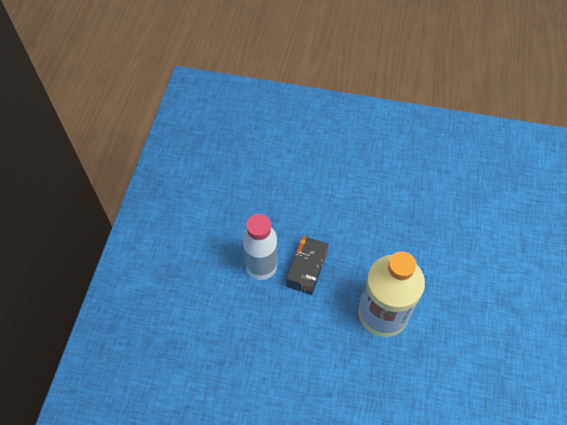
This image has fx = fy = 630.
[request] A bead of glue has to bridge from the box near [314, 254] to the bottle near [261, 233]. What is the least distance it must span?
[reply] 21 mm
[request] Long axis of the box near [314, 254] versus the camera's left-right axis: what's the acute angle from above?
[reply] 70 degrees
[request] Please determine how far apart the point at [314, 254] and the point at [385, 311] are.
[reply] 143 mm
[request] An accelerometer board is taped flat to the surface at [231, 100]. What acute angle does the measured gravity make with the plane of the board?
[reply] 90 degrees
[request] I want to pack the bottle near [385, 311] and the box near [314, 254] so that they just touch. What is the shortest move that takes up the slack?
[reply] 64 mm
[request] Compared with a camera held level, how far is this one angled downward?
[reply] 60 degrees
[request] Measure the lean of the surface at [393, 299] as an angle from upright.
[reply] 34 degrees
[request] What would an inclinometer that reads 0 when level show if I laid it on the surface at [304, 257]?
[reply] 0 degrees
